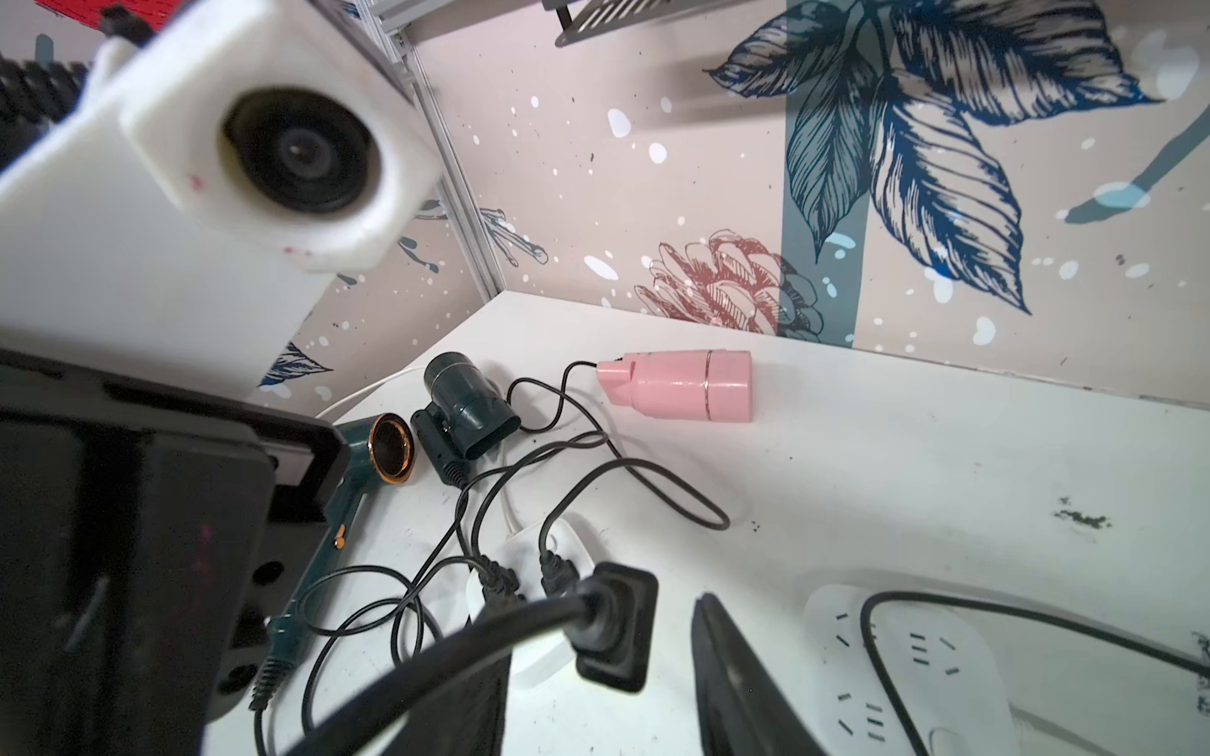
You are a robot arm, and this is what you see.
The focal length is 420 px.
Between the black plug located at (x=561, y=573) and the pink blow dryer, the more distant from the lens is the pink blow dryer.
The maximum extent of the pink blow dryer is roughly 15.4 cm.
